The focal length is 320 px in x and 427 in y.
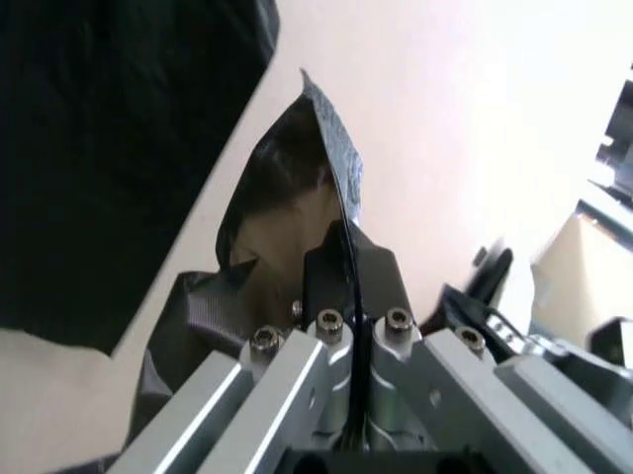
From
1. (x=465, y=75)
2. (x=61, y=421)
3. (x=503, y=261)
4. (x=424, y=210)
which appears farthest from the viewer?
(x=503, y=261)

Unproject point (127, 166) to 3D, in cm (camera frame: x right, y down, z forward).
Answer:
(-18.1, -5.3, 30.7)

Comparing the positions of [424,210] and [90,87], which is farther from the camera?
[424,210]

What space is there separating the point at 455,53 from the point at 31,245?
29.58 inches

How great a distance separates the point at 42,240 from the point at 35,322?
0.086 meters

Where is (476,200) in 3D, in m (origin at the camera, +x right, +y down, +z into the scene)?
(0.652, -0.118, 1.295)

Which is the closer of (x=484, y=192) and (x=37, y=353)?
(x=37, y=353)

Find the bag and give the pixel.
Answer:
[331, 159]

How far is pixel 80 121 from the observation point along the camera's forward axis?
10.62 inches

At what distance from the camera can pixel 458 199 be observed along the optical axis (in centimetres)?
115.7

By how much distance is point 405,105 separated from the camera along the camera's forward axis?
648 millimetres

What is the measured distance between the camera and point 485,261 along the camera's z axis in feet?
6.801

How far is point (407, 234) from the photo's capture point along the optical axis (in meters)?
0.983

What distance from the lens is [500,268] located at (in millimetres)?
2219

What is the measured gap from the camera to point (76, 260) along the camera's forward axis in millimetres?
324

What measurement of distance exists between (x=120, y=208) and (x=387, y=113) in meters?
0.479

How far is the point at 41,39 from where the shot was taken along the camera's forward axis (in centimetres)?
23.5

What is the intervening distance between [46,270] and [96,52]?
0.566 feet
